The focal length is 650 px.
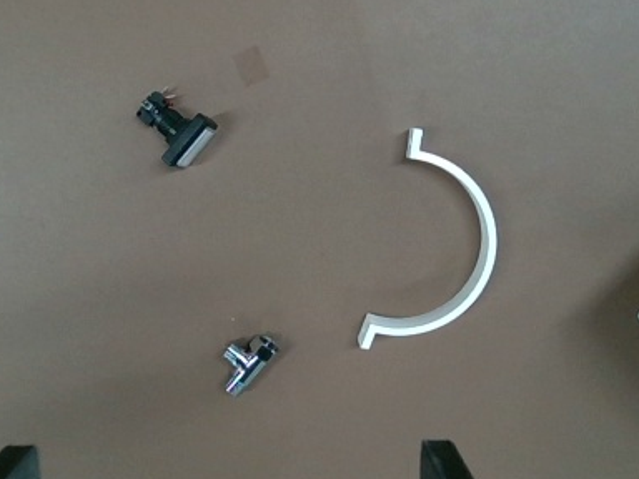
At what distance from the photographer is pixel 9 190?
21.96 inches

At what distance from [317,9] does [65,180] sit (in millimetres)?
266

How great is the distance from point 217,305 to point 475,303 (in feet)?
0.749

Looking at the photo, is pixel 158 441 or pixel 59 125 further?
pixel 158 441

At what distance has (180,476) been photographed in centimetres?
60.3

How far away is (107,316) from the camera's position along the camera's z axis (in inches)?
22.74

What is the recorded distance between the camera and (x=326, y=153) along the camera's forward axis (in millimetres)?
557

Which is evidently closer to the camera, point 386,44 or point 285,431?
point 386,44

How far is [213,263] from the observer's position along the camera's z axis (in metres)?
0.571

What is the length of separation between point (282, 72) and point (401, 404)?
314mm

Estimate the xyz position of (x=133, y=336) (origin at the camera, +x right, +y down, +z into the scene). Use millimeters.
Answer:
(-169, 88, 581)

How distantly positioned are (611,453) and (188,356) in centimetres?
39.1

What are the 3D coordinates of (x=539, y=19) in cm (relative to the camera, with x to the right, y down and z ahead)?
(18.3, -18.4, 54.2)

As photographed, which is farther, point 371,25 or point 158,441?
point 158,441

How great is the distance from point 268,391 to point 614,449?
1.035 feet

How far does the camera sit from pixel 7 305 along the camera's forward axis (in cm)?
57.5

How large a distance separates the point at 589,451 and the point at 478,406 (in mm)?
109

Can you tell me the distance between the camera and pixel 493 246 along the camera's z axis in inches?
21.89

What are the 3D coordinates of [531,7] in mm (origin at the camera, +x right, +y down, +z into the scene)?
(176, -194, 540)

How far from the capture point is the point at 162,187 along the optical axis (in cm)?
56.0

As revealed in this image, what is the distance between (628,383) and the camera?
23.38 inches
